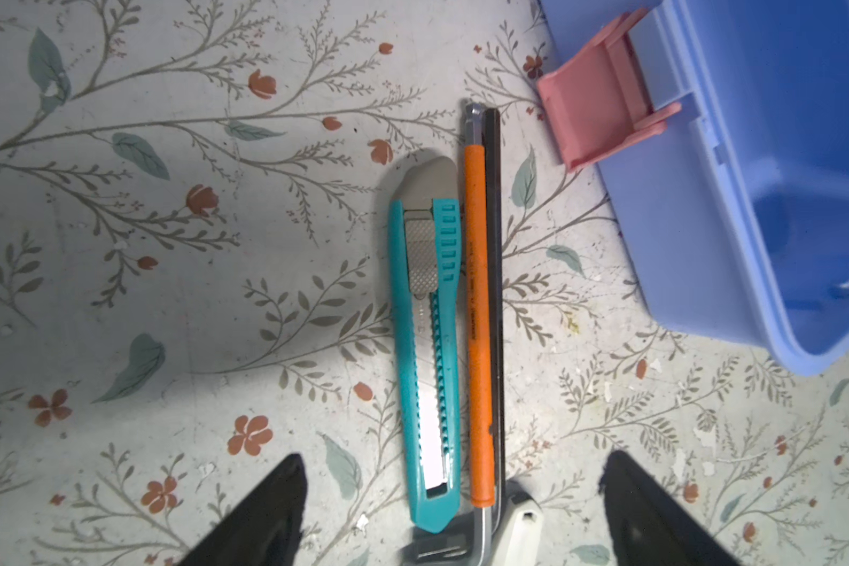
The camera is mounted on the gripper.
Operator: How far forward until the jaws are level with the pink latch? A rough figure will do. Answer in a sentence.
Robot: The axial distance from the jaws to the pink latch is 126 mm.
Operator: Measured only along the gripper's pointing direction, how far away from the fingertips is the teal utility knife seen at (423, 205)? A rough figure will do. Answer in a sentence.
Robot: Depth-wise, along the approach, the teal utility knife lies in front of the fingers by 95 mm.
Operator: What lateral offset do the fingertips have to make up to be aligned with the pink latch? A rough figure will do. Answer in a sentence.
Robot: Measured sideways from the fingers, the position of the pink latch is 69 mm to the right.
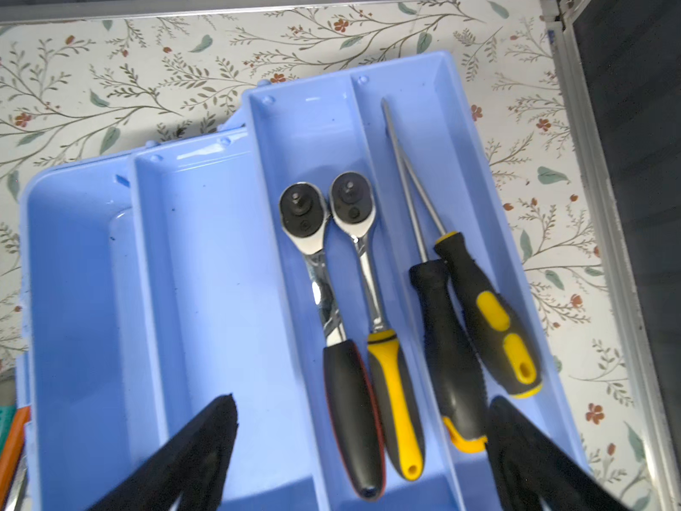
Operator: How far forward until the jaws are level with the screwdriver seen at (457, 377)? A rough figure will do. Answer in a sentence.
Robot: The axial distance from the jaws to the screwdriver seen at (457, 377) is 34 mm.
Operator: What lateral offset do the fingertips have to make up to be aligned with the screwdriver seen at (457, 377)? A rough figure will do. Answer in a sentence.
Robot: Measured sideways from the fingers, the position of the screwdriver seen at (457, 377) is 47 mm to the right.
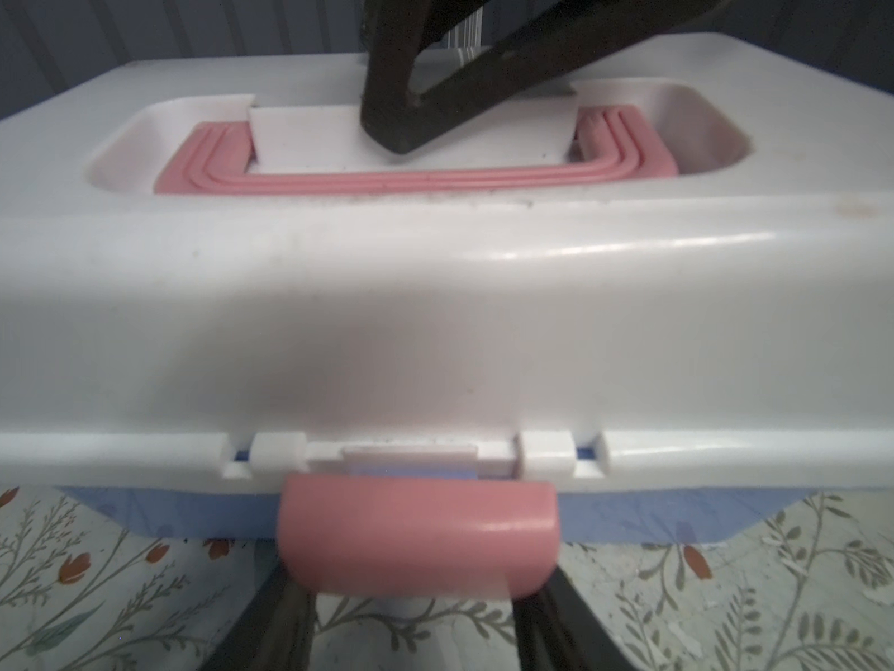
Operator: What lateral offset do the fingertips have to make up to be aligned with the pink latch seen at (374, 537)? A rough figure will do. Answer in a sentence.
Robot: Measured sideways from the fingers, the position of the pink latch seen at (374, 537) is 6 mm to the left.
